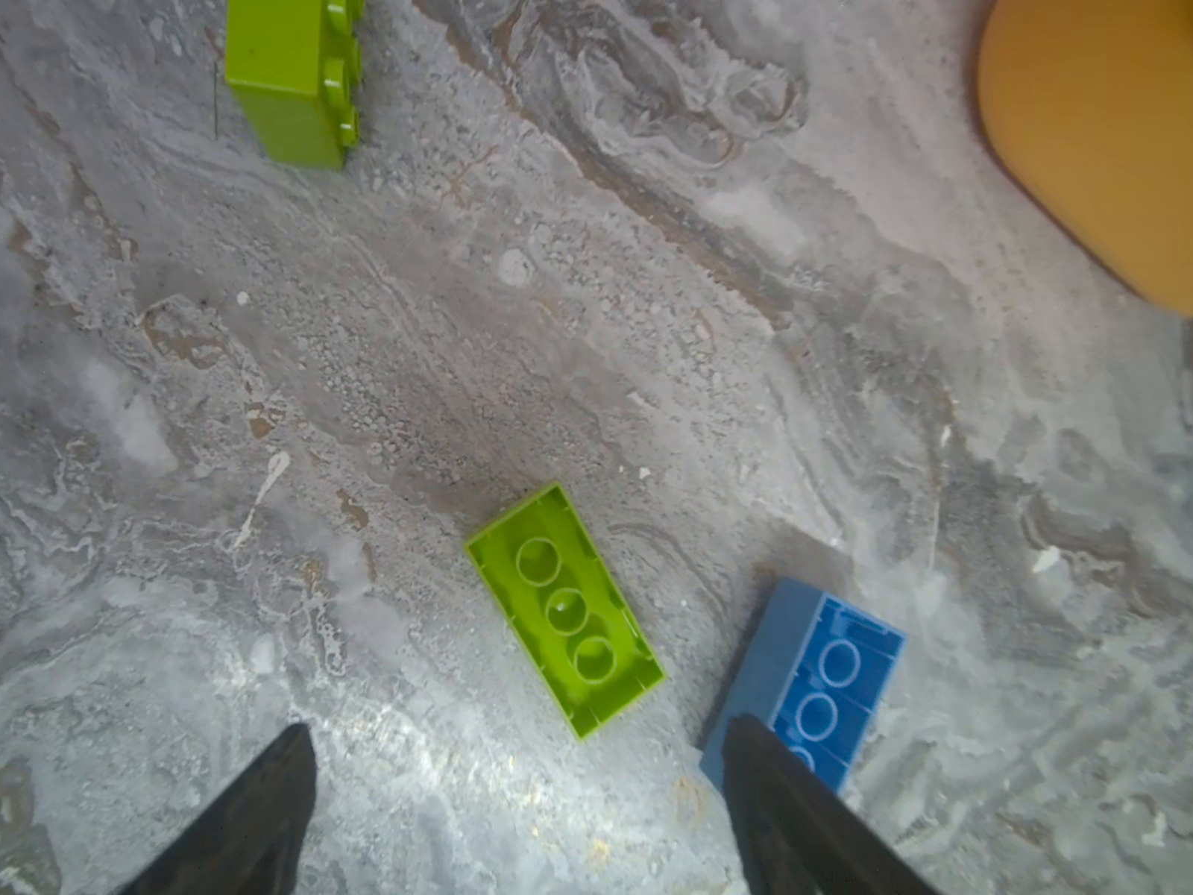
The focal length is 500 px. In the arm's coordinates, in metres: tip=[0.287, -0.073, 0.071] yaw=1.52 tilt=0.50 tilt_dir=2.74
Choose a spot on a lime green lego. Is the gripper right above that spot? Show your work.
Lime green lego: at (541, 567)
Where the gripper would land: (487, 634)
Gap right in the picture ≈ 0.014 m
Gap up in the picture ≈ 0.021 m
Picture right, in the arm's axes = (cos(yaw), sin(yaw)) = (cos(1.52), sin(1.52)) = (0.051, 0.999)
Picture up, in the arm's axes = (-sin(yaw), cos(yaw)) = (-0.999, 0.051)
Move = gap right × picture right + gap up × picture up = 0.014 × (0.051, 0.999) + 0.021 × (-0.999, 0.051) = (-0.020, 0.015) m
Target = tip + move = (0.287, -0.073) + (-0.020, 0.015) = (0.267, -0.058) m
Distance to move = √((-0.020)² + 0.015²) = 0.025 m
Lined up (within 0.02 m)? 0.025 ≥ 0.02, so no
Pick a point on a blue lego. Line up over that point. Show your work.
Blue lego: at (819, 660)
Where the gripper would land: (487, 634)
Gap right in the picture ≈ 0.093 m
Gap up in the picture ≈ -0.005 m
Picture right, in the arm's axes = (cos(yaw), sin(yaw)) = (cos(1.52), sin(1.52)) = (0.051, 0.999)
Picture up, in the arm's axes = (-sin(yaw), cos(yaw)) = (-0.999, 0.051)
Move = gap right × picture right + gap up × picture up = 0.093 × (0.051, 0.999) + (-0.005) × (-0.999, 0.051) = (0.010, 0.093) m
Target = tip + move = (0.287, -0.073) + (0.010, 0.093) = (0.297, 0.020) m
Distance to move = √(0.010² + 0.093²) = 0.094 m
Lined up to begin with (within 0.02 m)? 0.094 ≥ 0.02, so no
